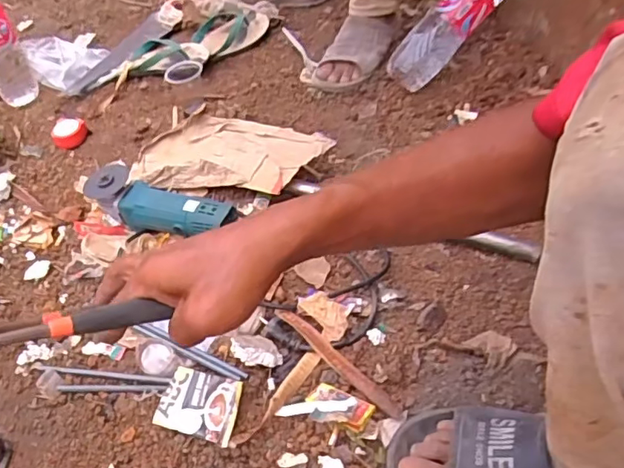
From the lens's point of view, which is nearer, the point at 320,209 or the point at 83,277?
the point at 320,209

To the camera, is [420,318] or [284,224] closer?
[284,224]

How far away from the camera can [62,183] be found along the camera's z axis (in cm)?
93.5

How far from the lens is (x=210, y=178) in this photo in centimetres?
87.4

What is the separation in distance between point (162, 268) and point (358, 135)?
0.713 meters

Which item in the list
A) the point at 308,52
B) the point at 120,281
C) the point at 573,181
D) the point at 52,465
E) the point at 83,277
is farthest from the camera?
the point at 308,52

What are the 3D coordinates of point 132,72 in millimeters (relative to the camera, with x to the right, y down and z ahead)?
(-384, -336, 1148)

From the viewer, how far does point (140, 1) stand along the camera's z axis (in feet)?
4.720

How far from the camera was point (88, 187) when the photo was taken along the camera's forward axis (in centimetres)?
81.9

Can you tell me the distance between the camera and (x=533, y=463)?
1.699ft

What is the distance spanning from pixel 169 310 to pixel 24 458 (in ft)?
1.297

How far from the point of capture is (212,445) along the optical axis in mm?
585

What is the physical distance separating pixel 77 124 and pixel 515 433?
88.2cm

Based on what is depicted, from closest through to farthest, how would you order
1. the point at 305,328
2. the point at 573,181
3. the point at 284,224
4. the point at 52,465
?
1. the point at 573,181
2. the point at 284,224
3. the point at 52,465
4. the point at 305,328

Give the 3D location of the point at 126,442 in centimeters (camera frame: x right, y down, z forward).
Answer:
(-21.4, 24.1, 58.3)

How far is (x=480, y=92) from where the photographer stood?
1.112 m

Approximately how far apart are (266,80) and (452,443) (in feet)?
2.650

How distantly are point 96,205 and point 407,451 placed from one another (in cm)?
61.7

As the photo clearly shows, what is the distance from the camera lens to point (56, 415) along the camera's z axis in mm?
607

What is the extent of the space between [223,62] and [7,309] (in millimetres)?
688

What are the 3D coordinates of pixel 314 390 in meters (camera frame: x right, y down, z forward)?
(0.000, 0.186, 0.637)

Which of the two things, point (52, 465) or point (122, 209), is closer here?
point (52, 465)

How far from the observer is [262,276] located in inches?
13.09
